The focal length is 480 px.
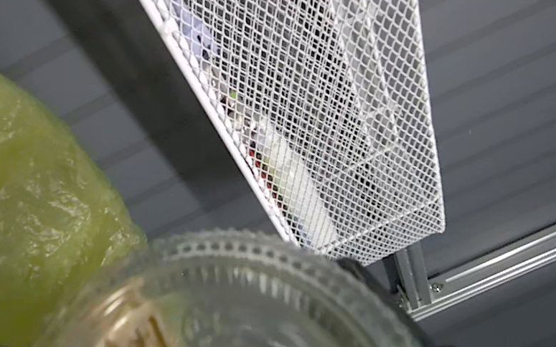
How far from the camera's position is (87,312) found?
81 mm

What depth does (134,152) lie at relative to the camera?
1.340ft

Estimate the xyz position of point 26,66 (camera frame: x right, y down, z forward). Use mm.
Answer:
(-179, -71, 316)

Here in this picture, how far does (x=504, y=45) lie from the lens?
1.480 feet

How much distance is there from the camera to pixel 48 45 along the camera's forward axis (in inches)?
12.24

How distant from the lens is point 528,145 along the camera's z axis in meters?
0.58

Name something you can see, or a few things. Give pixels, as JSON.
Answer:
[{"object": "tilted clear jar", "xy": [309, 325]}]

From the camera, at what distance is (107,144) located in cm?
39.1

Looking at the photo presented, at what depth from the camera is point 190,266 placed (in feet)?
0.28

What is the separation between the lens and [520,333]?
0.72 meters
